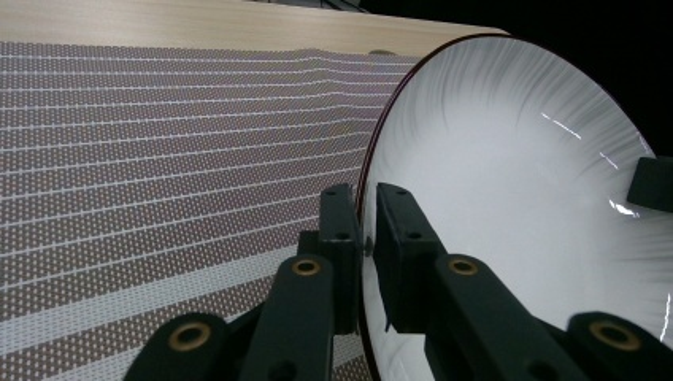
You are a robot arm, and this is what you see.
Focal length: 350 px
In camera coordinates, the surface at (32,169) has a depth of 15.0 cm.
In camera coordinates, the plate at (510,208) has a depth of 18.6 cm.
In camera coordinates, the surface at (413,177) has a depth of 16.7 cm.
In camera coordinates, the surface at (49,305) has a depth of 12.4 cm.
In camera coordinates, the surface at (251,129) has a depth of 20.5 cm.
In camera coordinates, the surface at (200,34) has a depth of 24.2 cm.
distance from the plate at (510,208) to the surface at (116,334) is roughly 19.0 cm
